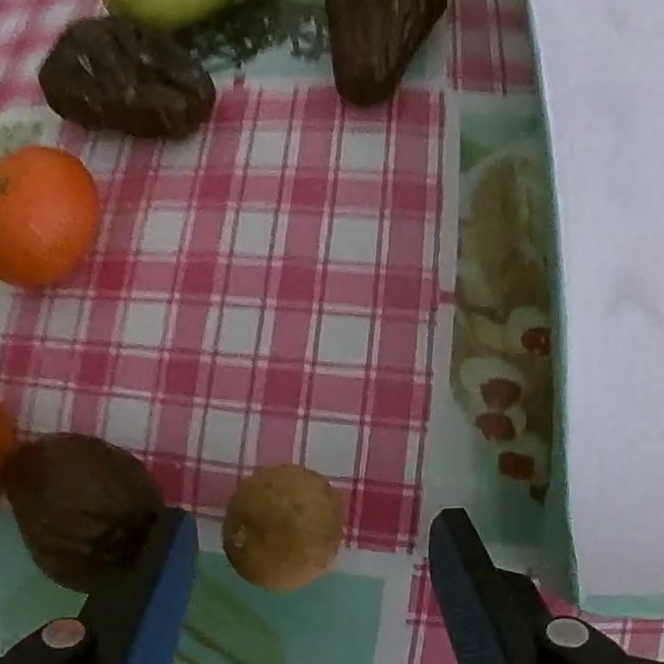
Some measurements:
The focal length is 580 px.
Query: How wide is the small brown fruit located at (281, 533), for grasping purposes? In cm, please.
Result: Maybe 2.4 cm.
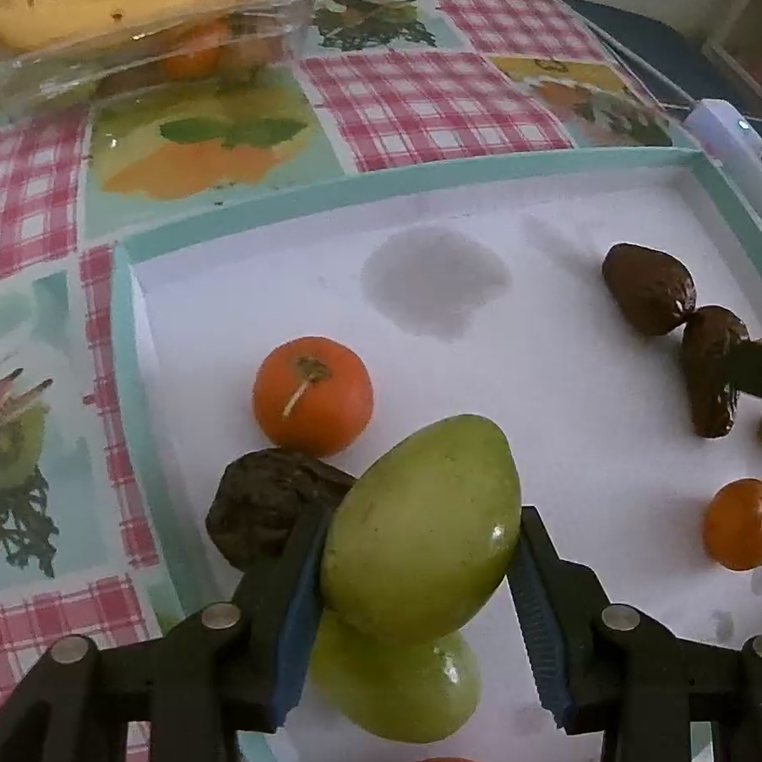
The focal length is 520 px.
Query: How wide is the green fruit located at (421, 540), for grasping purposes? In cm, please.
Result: Maybe 3.5 cm.
